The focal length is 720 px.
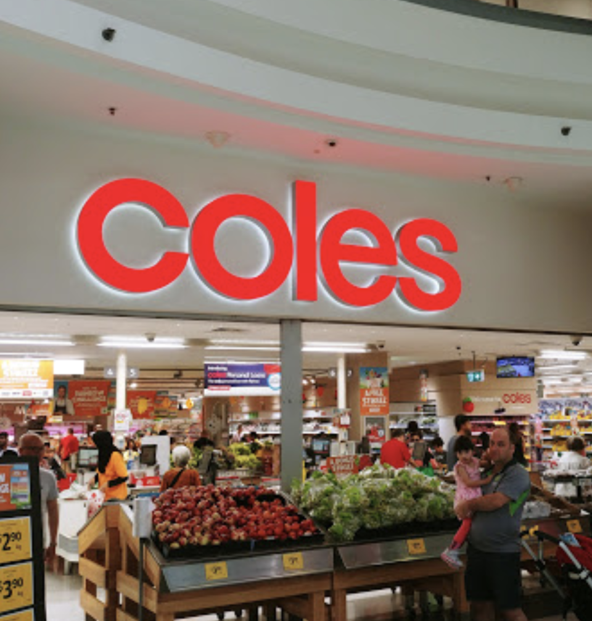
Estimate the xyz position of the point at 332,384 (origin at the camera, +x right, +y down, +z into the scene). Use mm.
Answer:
(1186, 2383, 23391)

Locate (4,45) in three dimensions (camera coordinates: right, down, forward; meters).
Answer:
(-2.08, -1.89, 5.18)

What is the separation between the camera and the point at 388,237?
25.3 feet

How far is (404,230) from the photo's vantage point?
7.80 m

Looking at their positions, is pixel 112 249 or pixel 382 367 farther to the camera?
pixel 382 367

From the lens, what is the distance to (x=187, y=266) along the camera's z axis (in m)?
6.74

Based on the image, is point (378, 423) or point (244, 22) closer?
point (244, 22)

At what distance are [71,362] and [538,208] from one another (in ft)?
34.5

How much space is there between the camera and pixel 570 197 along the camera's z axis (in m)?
8.59

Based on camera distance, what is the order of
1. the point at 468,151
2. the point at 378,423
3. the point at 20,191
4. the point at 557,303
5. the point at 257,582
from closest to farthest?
1. the point at 257,582
2. the point at 20,191
3. the point at 468,151
4. the point at 557,303
5. the point at 378,423

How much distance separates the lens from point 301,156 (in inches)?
287

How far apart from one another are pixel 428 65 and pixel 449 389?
1347 cm

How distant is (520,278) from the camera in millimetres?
8547

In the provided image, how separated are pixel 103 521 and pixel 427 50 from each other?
5.16 m

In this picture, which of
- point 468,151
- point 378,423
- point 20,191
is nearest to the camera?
point 20,191

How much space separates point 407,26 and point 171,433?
19.4 metres

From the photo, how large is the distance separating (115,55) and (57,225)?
1596mm

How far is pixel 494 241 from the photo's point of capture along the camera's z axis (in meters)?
8.45

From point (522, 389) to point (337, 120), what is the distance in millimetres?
14958

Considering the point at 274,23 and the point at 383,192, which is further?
the point at 383,192

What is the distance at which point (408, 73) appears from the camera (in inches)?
274

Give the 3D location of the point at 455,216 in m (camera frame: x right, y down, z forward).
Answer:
(1.82, -1.07, 8.26)

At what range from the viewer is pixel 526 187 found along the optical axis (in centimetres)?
827
